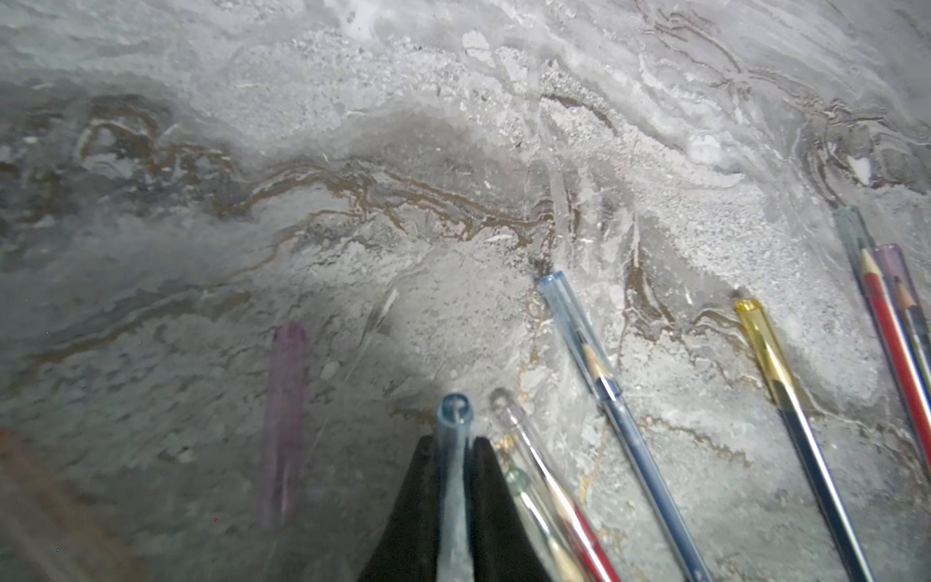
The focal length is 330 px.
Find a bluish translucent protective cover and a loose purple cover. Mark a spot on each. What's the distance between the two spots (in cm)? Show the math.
Bluish translucent protective cover: pixel (454, 419), depth: about 10.4 cm
Loose purple cover: pixel (285, 403), depth: about 9.3 cm
Offset across the image: about 4.9 cm
Depth offset = 10.4 - 9.3 = 1.1 cm
Total distance = sqrt(offset across the image^2 + depth offset^2) = sqrt(4.9^2 + 1.1^2) = 5.0 cm
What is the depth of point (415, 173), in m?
0.116
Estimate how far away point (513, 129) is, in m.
0.131
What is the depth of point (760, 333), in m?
0.145
